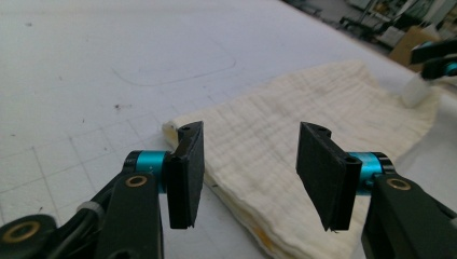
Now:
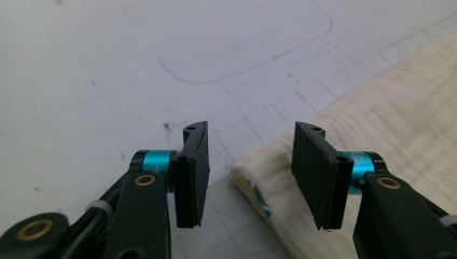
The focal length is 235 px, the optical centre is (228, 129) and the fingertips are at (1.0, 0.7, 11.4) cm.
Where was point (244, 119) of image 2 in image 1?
[171, 107]
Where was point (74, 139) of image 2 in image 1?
[44, 109]
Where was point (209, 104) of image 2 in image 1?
[148, 97]
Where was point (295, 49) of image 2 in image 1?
[210, 73]
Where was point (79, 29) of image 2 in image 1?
[48, 45]
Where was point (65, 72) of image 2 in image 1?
[36, 70]
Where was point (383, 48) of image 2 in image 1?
[265, 78]
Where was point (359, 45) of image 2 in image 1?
[251, 75]
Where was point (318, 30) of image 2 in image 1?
[226, 65]
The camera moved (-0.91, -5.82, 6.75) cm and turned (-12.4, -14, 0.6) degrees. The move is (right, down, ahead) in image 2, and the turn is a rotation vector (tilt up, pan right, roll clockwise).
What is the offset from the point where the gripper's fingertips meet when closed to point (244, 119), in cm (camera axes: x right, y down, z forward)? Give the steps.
Same point in image 1: (171, 107)
Lens distortion: small
Without the rotation = (171, 107) rotated by (12.4, 14, -0.6) degrees = (228, 55)
Disparity in y = 55 - 119 = -64 px
Pixels from centre = 55 - 129 = -74 px
Depth = (focal length · move down - pixels from centre · move ahead) / disparity = (235 · (-5.82) - (-74) · 6.75) / (-64) = (-1367.7 - (-499.5)) / (-64) = -868.2 / (-64) = 13.6 cm
Right of the camera = (x - centre x) · depth / focal length = (244 - 228) · 13.6 / 235 = 0.9 cm
Down from the camera = (y - centre y) · depth / focal length = (119 - 129) · 13.6 / 235 = -0.6 cm
Offset = (right, down, depth) - fingertips = (0.9, -0.6, 13.6) - (1.0, 0.7, 11.4) = (-0.1, -1.3, 2.2) cm
Would closing now pinch that exact spot? no
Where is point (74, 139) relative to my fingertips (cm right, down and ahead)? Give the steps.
Same point in image 1: (44, 109)
Lens distortion: small
Without the rotation = (44, 109) rotated by (12.4, 14, -0.6) degrees = (118, 64)
Disparity in y = 64 - 139 = -75 px
Pixels from centre = 64 - 129 = -65 px
Depth = (focal length · move down - pixels from centre · move ahead) / disparity = (235 · (-5.82) - (-65) · 6.75) / (-75) = (-1367.7 - (-438.75)) / (-75) = -928.95 / (-75) = 12.4 cm
Right of the camera = (x - centre x) · depth / focal length = (74 - 228) · 12.4 / 235 = -8.1 cm
Down from the camera = (y - centre y) · depth / focal length = (139 - 129) · 12.4 / 235 = 0.5 cm
Offset = (right, down, depth) - fingertips = (-8.1, 0.5, 12.4) - (1.0, 0.7, 11.4) = (-9.1, -0.2, 1.0) cm
Would closing now pinch that exact spot? no
